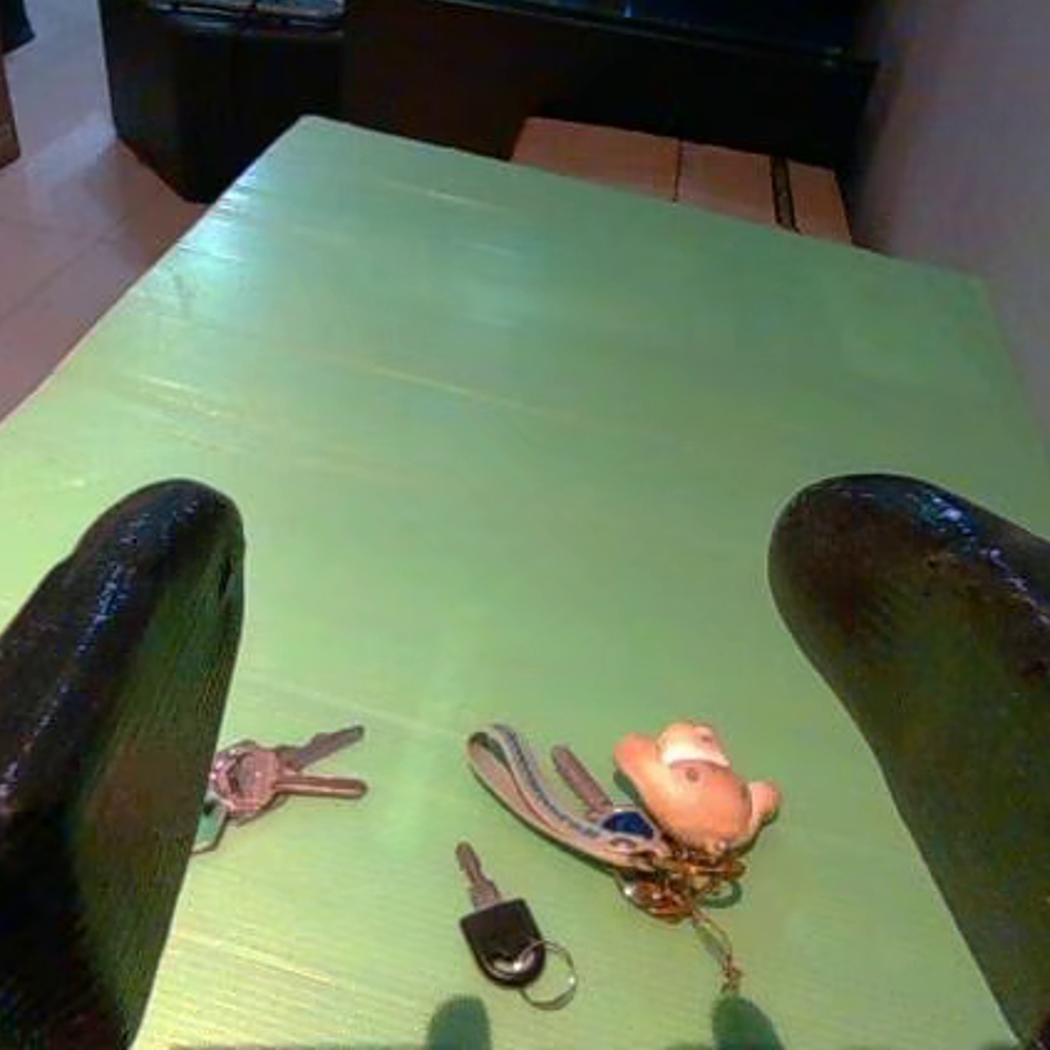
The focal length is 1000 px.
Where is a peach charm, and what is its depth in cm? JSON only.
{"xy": [691, 790], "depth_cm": 27.7}
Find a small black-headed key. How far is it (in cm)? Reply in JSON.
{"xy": [507, 932], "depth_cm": 26.2}
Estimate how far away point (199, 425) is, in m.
0.412
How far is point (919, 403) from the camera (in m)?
0.489
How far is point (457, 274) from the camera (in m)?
0.529
